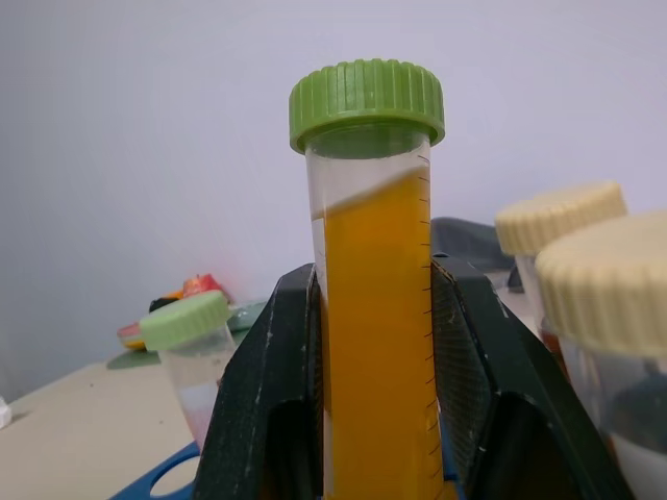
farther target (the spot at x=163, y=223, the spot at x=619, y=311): The spot at x=163, y=223.
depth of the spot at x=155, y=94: 78.1 centimetres.
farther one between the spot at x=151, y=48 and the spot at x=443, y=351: The spot at x=151, y=48.
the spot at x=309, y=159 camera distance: 8.2 centimetres.
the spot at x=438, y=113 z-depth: 7.9 centimetres.
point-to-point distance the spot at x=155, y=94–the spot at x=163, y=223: 24.9 centimetres.
